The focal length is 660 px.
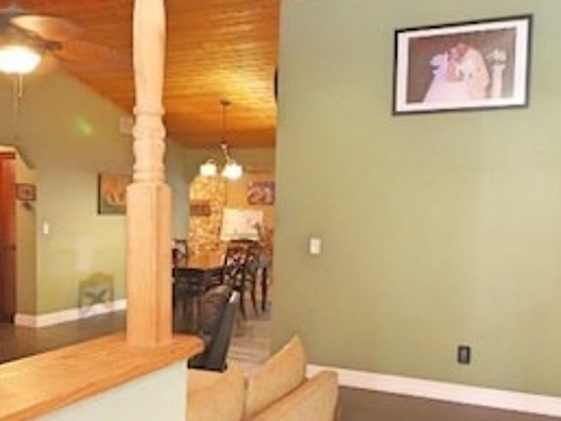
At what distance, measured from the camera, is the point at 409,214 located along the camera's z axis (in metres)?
4.94

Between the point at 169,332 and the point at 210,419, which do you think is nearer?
the point at 169,332

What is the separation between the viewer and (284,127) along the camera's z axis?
17.6 feet

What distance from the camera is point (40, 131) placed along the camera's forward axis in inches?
283

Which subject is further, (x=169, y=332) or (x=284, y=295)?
(x=284, y=295)

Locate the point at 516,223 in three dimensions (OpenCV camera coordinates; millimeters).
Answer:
(1567, 105, 4675)

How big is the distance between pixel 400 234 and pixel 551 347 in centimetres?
125

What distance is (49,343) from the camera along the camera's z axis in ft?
21.0

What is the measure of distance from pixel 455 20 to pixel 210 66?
2.82m

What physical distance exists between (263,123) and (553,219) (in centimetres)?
509

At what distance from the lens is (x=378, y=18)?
16.6ft

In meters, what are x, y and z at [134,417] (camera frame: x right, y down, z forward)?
(-0.28, 0.40, 1.21)

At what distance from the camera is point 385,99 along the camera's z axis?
5.04 meters

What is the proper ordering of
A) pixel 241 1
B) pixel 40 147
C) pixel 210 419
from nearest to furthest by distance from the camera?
pixel 210 419
pixel 241 1
pixel 40 147

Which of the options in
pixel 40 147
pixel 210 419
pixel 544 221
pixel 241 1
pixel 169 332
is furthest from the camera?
pixel 40 147

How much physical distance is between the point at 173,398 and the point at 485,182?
379cm

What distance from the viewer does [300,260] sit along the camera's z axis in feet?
17.3

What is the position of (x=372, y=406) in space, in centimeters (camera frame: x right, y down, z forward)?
(61, 134, 447)

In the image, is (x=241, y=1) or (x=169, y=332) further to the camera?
(x=241, y=1)

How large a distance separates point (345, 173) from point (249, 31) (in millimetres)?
1761

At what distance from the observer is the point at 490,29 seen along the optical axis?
15.5 ft

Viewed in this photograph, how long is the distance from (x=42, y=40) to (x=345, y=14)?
2512mm

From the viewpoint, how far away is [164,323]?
4.51 feet
